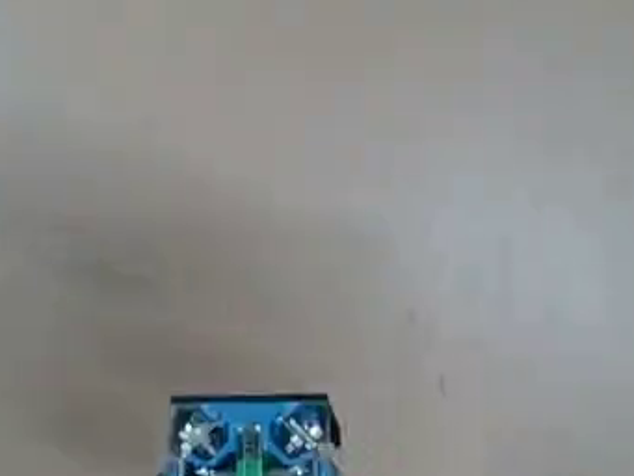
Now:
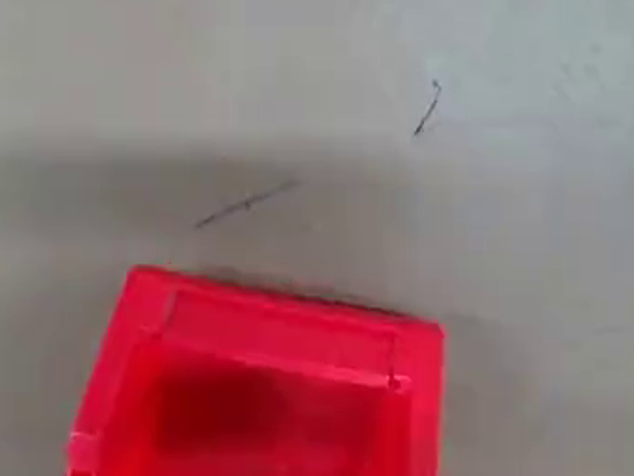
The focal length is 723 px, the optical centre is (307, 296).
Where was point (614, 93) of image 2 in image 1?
out of view
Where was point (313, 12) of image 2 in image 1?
[425, 393]
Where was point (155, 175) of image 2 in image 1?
hidden
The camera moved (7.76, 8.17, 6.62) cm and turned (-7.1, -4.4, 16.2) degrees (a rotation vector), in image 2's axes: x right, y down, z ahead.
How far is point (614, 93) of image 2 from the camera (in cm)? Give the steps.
Same point in image 1: out of view, so can't triangulate
Depth by eye ≈ 24.4 cm
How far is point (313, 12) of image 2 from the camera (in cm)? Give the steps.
Same point in image 1: (425, 393)
Lens distortion: small
Without the rotation = (425, 393) rotated by (7.1, 4.4, -16.2) degrees = (491, 260)
Shift in y = 260 − 12 = 248 px
Pixels from centre = 260 − 296 = -36 px
Depth = (focal length × move down − pixels from centre × move ahead) / shift = (723 × 8.17 − (-36) × 6.62) / 248 = (5906.91 − (-238.32)) / 248 = 6145.23 / 248 = 24.8 cm
